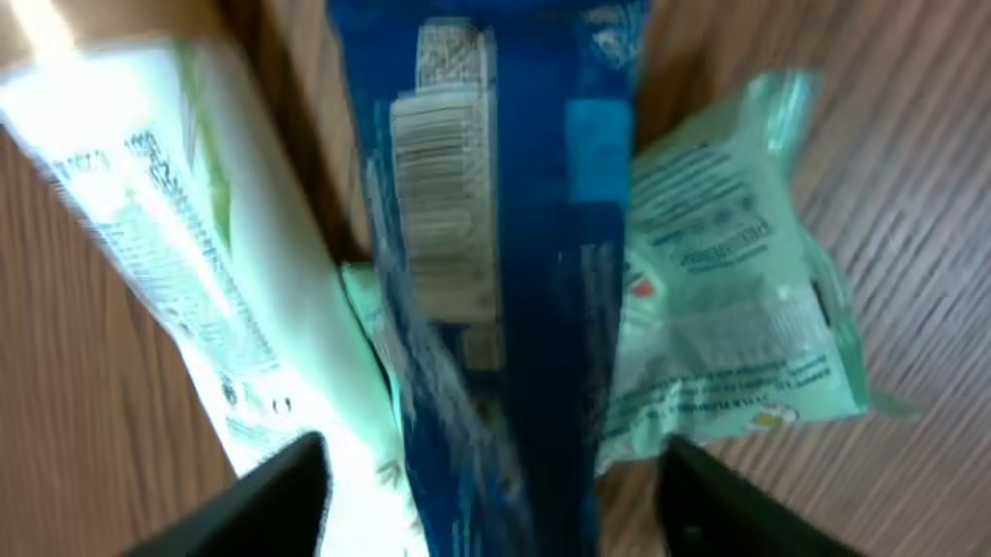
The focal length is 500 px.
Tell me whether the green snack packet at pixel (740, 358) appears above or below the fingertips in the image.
above
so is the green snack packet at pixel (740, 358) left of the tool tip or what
no
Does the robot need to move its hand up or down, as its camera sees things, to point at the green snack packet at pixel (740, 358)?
up
